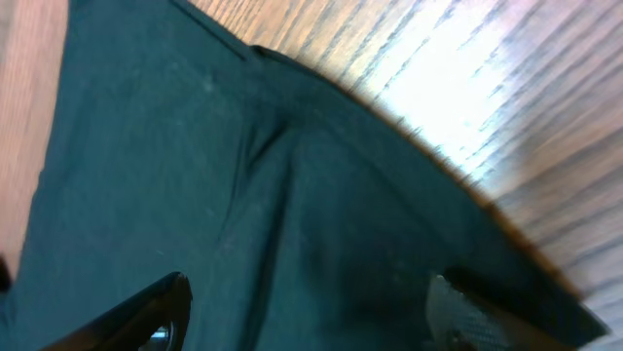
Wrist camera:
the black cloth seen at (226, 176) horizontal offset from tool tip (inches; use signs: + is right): -1.8
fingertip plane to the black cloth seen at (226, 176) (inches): 3.2
